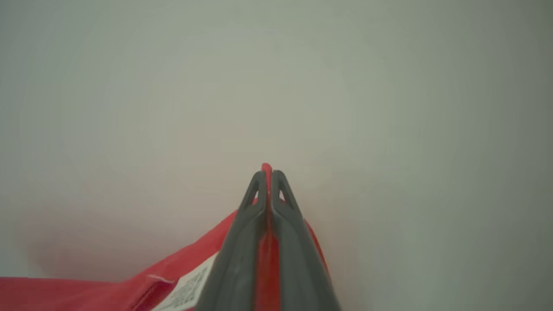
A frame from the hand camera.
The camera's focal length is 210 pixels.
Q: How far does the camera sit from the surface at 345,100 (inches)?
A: About 6.6 in from the camera.
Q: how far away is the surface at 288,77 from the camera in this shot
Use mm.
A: Looks like 180 mm.
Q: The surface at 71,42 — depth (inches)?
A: I'd say 8.1 in.
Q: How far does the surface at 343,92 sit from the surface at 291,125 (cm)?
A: The distance is about 5.1 cm.
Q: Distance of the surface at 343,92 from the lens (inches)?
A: Somewhere near 6.5 in.
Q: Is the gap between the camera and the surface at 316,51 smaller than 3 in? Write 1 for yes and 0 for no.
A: 0
